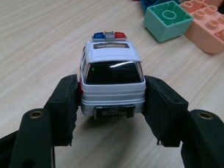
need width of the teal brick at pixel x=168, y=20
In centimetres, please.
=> 4.2 centimetres
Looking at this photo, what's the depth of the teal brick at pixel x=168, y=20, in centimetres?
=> 15.0 centimetres
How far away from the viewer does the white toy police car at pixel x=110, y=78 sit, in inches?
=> 3.2 inches
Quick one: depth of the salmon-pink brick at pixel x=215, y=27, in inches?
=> 5.6 inches
